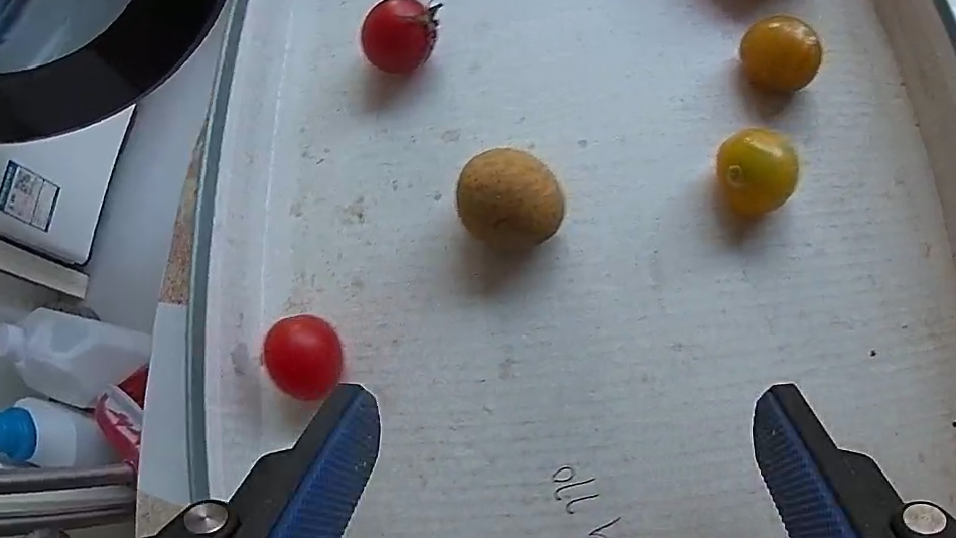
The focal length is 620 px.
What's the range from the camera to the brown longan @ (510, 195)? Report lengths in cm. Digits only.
14.3
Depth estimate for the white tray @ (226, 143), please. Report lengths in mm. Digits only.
149
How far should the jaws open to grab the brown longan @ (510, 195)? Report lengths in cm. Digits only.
2.5
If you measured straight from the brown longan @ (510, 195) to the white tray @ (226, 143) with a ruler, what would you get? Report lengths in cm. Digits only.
8.1
